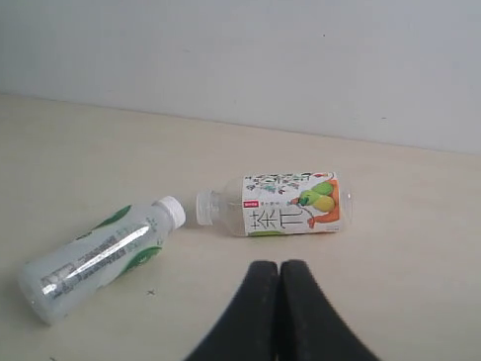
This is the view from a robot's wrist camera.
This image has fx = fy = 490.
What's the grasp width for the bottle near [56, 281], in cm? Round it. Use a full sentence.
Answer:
A grasp on the bottle near [56, 281] requires a jaw opening of about 6 cm.
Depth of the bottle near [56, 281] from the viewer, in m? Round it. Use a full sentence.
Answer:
The bottle near [56, 281] has a depth from the camera of 0.46 m.
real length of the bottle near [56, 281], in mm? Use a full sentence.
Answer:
The longest side of the bottle near [56, 281] is approximately 181 mm.
